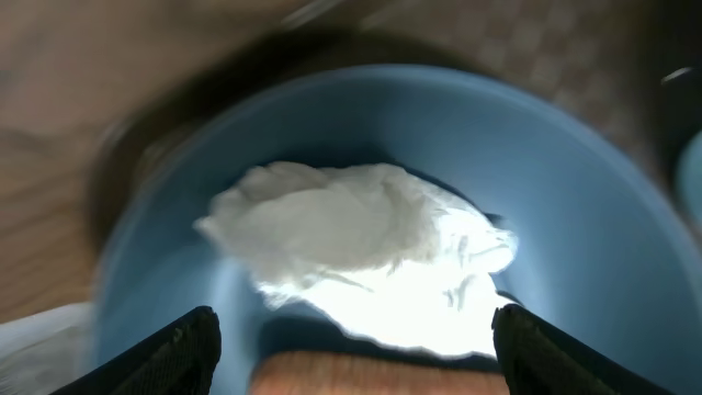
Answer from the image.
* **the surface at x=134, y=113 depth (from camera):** 15.8 centimetres
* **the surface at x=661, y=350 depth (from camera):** 11.2 centimetres
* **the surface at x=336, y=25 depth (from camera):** 15.3 centimetres
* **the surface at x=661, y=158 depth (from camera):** 14.5 centimetres
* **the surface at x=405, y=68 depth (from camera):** 10.5 centimetres
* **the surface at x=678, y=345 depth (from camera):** 10.8 centimetres
